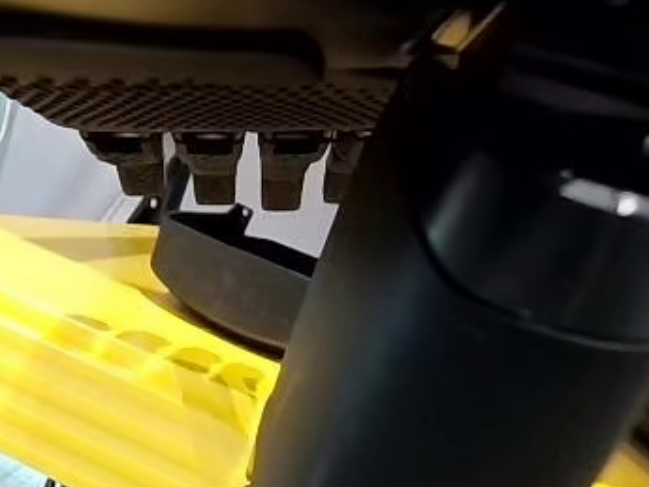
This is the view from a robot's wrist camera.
In this image, the depth of pixel (x=121, y=83) is roughly 7.2 centimeters.
The Euclidean distance from pixel (x=121, y=83) to pixel (x=98, y=316) measures 18.4 centimeters.
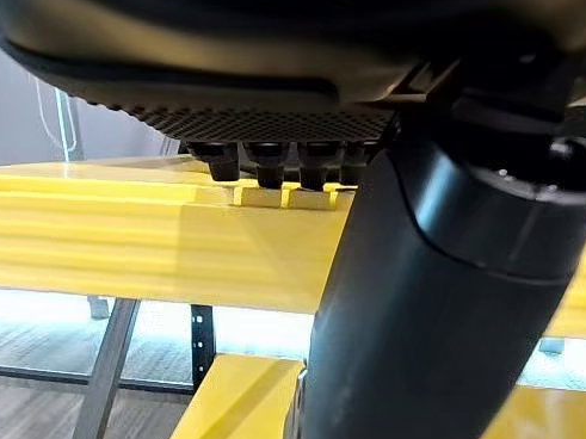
In this image, the depth of pixel (x=377, y=264) is roughly 6.3 centimeters.
The Euclidean distance from pixel (x=160, y=98) to pixel (x=140, y=235) measures 12.3 centimeters.
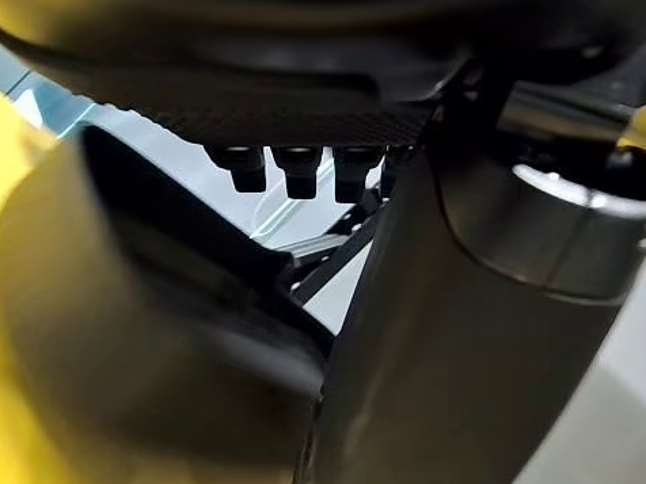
In this image, the depth of pixel (x=360, y=355) is roughly 6.8 centimeters.
The Euclidean distance from pixel (x=425, y=351) to pixel (x=387, y=444) measures 2.0 centimeters.
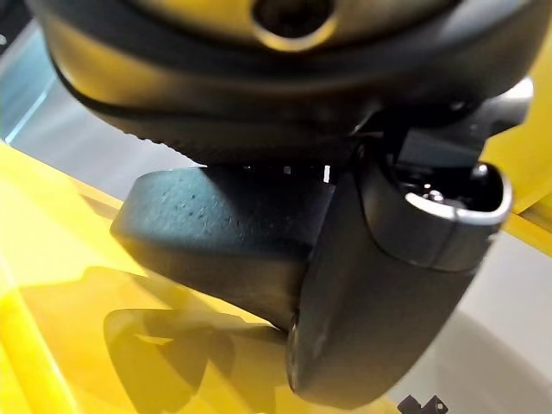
In this image, the depth of pixel (x=291, y=266) is roughly 7.6 centimeters.
The Euclidean distance from pixel (x=291, y=266) to pixel (x=458, y=217) measures 4.4 centimeters.
